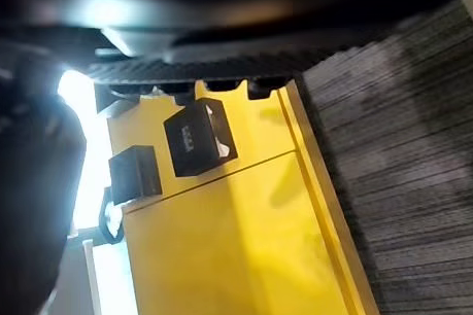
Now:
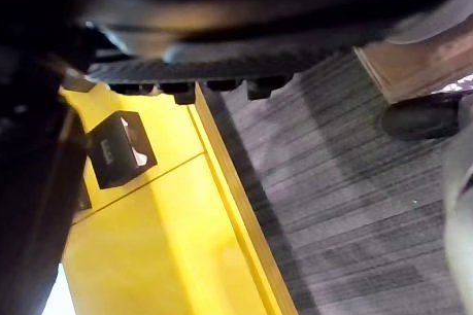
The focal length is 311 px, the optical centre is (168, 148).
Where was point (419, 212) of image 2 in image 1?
out of view
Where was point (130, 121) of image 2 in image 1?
[214, 110]
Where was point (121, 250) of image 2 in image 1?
[188, 242]
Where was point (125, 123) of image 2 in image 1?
[209, 110]
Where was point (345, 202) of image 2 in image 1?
[454, 226]
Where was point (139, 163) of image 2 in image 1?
[221, 154]
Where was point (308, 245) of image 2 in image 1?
[399, 269]
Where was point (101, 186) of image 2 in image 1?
[177, 174]
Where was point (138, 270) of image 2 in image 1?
[205, 265]
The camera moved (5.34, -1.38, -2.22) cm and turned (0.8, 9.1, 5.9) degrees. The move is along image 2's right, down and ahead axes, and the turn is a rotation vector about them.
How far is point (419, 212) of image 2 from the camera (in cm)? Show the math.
In image 1: out of view, so can't triangulate
Depth by eye ≈ 52.1 cm
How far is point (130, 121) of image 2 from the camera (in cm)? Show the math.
In image 1: (214, 110)
Lens distortion: small
Corrected for the turn = (214, 110) rotated by (-0.8, -9.1, -5.9) degrees = (160, 113)
Shift in x = 160 − 130 = 30 px
Pixels from centre = 160 − 168 = -8 px
Depth = (focal length × move right − pixels from centre × move ahead) ÷ shift = (311 × 5.34 − (-8) × (-2.22)) ÷ 30 = (1660.74 − 17.76) ÷ 30 = 1642.98 ÷ 30 = 54.8 cm
